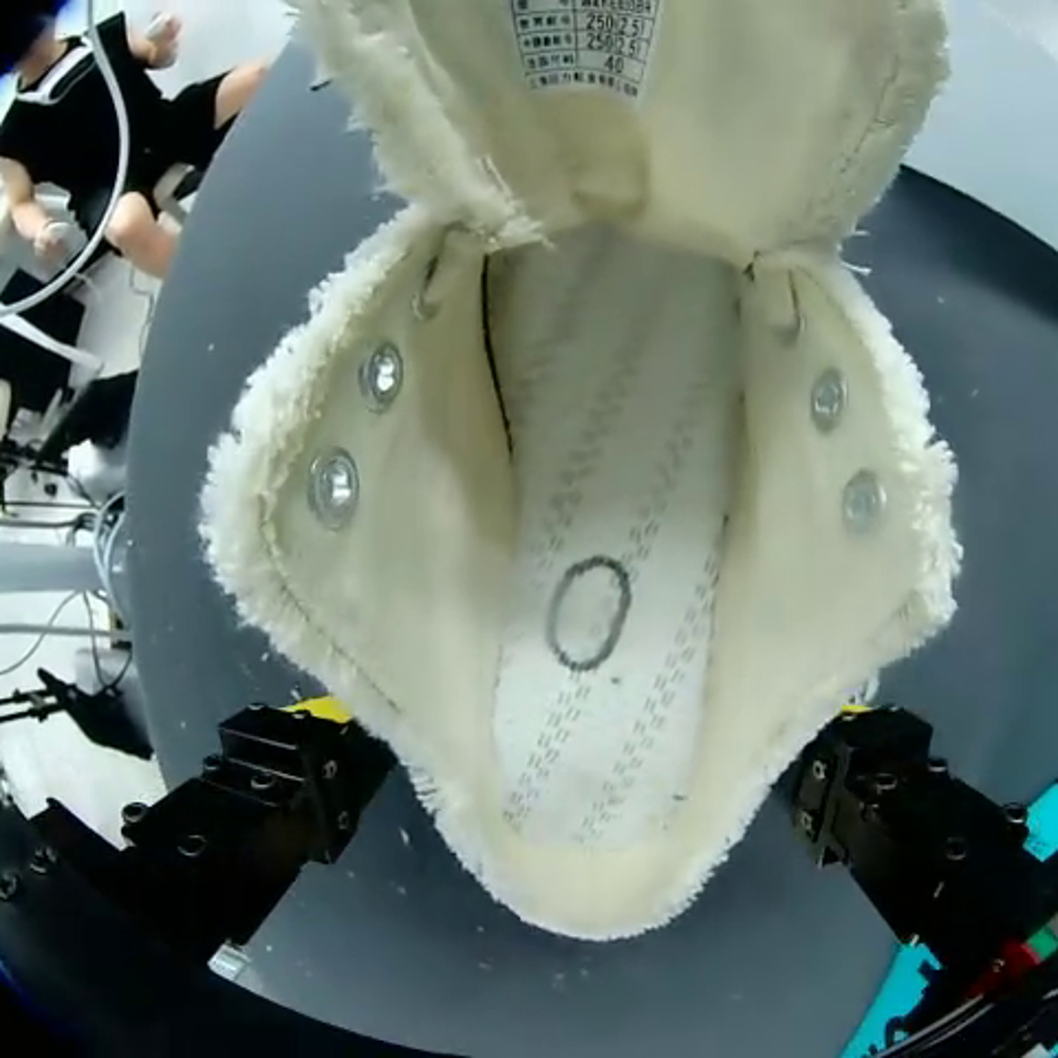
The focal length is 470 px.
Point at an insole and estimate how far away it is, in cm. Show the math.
Pixel: (613, 329)
Endpoints: (518, 537), (721, 534)
Apparent span = √((721 - 518)² + (537 - 534)²) = 203 px
Real span ≈ 6.0 cm
Distance from the camera = focal length · real span / apparent span = 470 · 6.0 / 203 = 13.9 cm
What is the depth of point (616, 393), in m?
0.145
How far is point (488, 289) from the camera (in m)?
0.143
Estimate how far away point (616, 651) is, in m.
0.131
